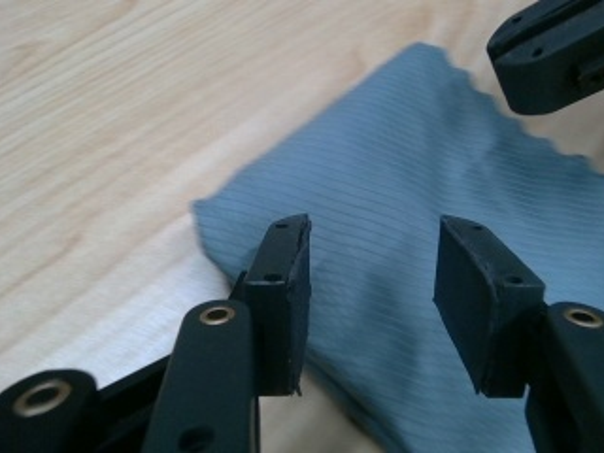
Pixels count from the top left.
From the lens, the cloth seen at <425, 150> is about 144 mm away.
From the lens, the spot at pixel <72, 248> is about 132 mm away.
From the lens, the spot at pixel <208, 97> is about 165 mm away.
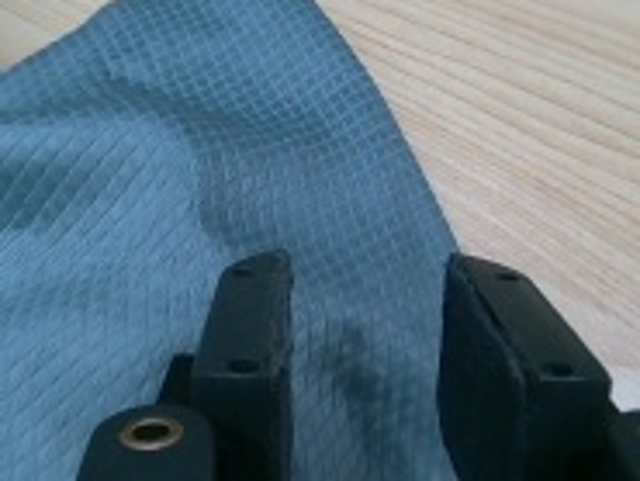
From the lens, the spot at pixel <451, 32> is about 188 mm away.
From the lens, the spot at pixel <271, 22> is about 171 mm away.
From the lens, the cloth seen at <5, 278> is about 129 mm away.
